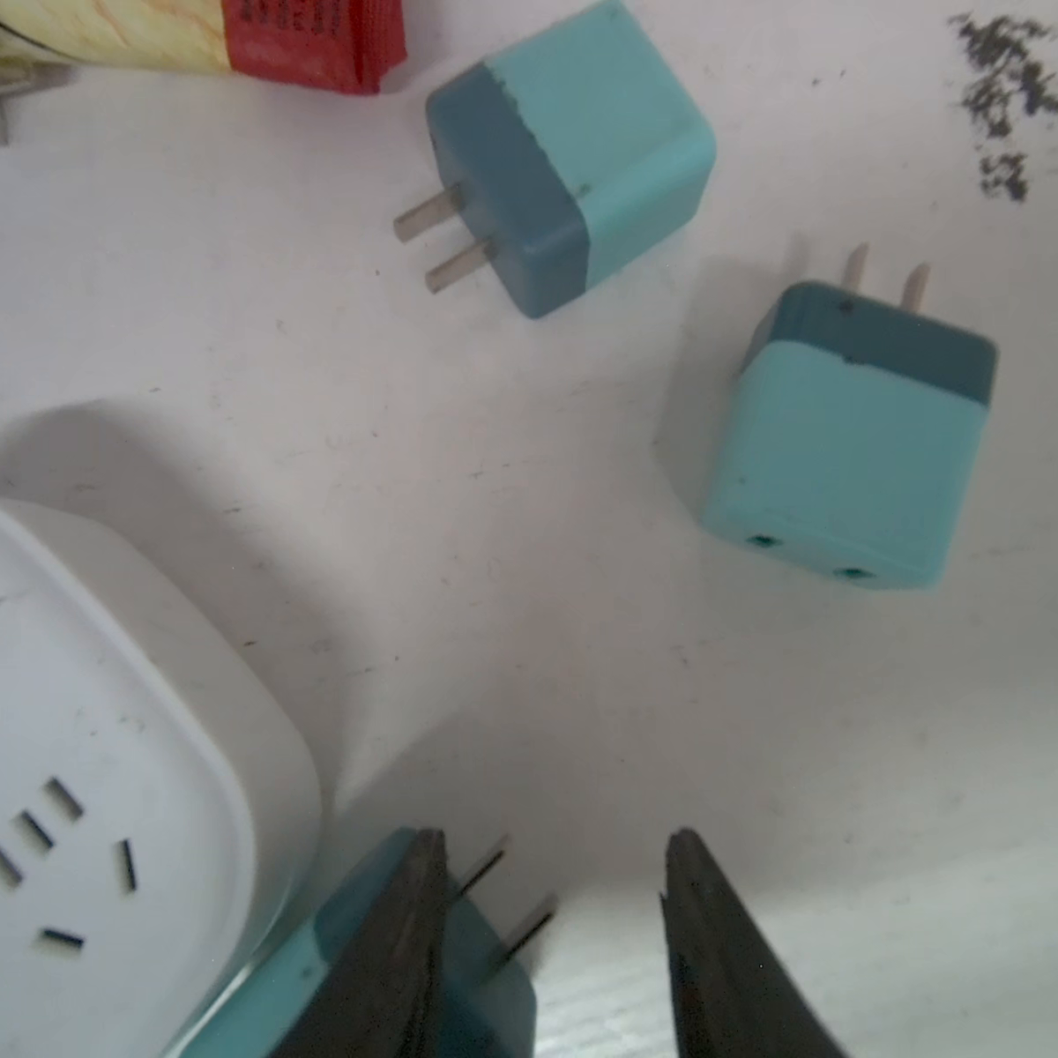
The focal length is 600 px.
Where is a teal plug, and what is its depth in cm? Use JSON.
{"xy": [866, 383], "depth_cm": 10.6}
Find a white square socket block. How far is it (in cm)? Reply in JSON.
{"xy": [19, 809], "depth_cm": 9.3}
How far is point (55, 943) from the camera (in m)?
0.091
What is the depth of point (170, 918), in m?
0.091
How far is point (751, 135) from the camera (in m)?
0.142
